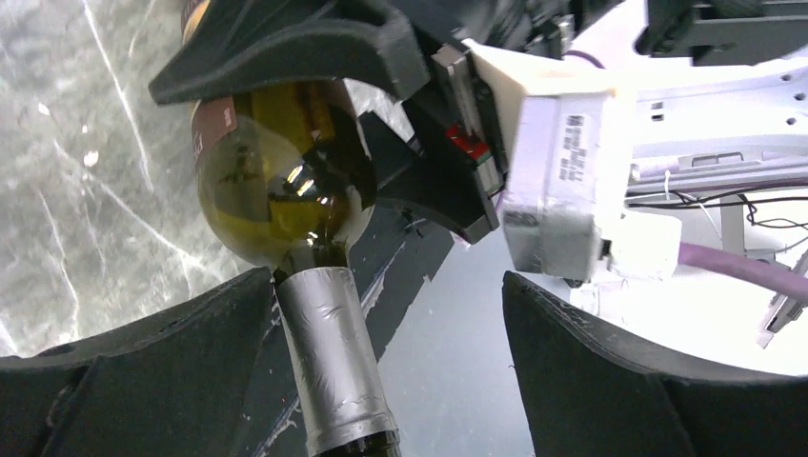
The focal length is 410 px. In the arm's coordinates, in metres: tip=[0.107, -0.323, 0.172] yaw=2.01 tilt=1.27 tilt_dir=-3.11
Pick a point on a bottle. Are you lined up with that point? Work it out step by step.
Bottle: pixel (284, 167)
Spot straight below the gripper: (386, 279)
Error right in the image ≈ -0.030 m
Error up in the image ≈ 0.039 m
Image right, in the arm's axes = (cos(yaw), sin(yaw)) = (cos(2.01), sin(2.01)) = (-0.425, 0.905)
Image up, in the arm's axes = (-sin(yaw), cos(yaw)) = (-0.905, -0.425)
Move = error right × image right + error up × image up = -0.030 × (-0.425, 0.905) + 0.039 × (-0.905, -0.425) = (-0.023, -0.044) m
Target = tip + move = (0.107, -0.323) + (-0.023, -0.044) = (0.084, -0.367) m
Length of the move = √((-0.023)² + (-0.044)²) = 0.050 m
Lined up (within 0.02 m)? 0.050 ≥ 0.02, so no
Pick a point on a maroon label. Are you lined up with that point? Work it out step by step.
Maroon label: pixel (214, 113)
Spot straight below the gripper: (386, 279)
Error right in the image ≈ -0.044 m
Error up in the image ≈ 0.062 m
Image right, in the arm's axes = (cos(yaw), sin(yaw)) = (cos(2.01), sin(2.01)) = (-0.425, 0.905)
Image up, in the arm's axes = (-sin(yaw), cos(yaw)) = (-0.905, -0.425)
Move = error right × image right + error up × image up = -0.044 × (-0.425, 0.905) + 0.062 × (-0.905, -0.425) = (-0.037, -0.066) m
Target = tip + move = (0.107, -0.323) + (-0.037, -0.066) = (0.070, -0.389) m
Length of the move = √((-0.037)² + (-0.066)²) = 0.076 m
Lined up (within 0.02 m)? 0.076 ≥ 0.02, so no
